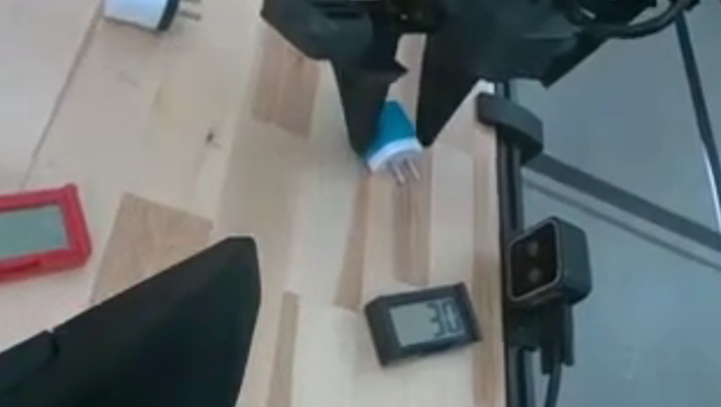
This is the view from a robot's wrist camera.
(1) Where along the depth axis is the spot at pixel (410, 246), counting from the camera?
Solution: 46.0 cm
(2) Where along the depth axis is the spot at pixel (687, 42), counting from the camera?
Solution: 270.2 cm
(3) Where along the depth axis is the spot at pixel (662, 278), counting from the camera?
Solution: 193.9 cm
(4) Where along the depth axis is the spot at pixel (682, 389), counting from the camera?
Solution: 178.0 cm
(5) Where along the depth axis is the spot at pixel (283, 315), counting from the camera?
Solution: 39.8 cm
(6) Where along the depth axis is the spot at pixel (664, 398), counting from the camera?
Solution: 173.1 cm
